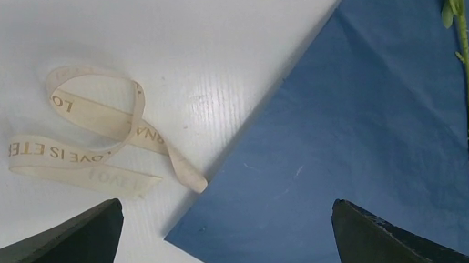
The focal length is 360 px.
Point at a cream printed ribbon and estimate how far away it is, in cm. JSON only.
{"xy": [36, 156], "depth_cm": 26.2}
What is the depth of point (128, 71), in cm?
29.8
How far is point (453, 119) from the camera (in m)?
0.39
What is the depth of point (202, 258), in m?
0.34
